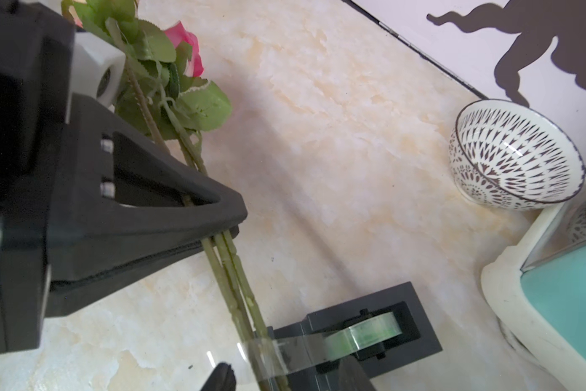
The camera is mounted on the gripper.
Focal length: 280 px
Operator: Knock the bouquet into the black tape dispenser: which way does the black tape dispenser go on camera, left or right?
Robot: Right
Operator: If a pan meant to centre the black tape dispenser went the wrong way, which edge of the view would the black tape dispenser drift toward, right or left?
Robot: Right
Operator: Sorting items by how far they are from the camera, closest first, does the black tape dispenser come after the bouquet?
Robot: Yes
